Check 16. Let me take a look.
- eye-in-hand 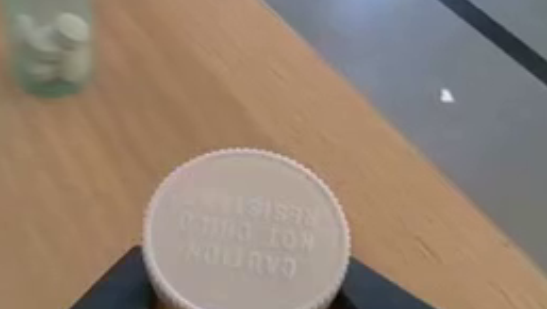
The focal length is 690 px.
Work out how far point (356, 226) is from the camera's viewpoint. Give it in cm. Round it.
roughly 17 cm
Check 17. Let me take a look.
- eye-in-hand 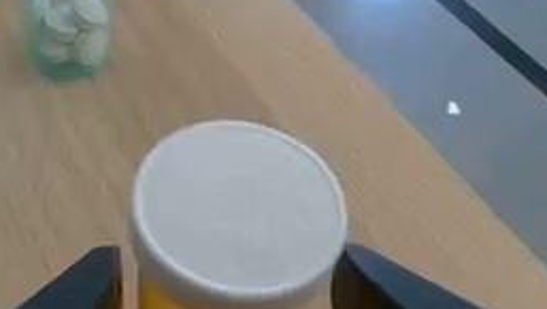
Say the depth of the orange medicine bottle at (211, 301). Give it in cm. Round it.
roughly 8 cm
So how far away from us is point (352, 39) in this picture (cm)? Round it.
roughly 177 cm
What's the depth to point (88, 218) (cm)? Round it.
roughly 15 cm
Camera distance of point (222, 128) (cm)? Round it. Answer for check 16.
roughly 18 cm
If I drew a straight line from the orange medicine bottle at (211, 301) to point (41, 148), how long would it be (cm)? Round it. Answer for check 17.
roughly 9 cm
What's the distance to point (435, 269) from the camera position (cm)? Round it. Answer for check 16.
roughly 16 cm
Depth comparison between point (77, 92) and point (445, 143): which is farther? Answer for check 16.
point (445, 143)
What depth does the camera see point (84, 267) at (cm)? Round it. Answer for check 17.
roughly 9 cm
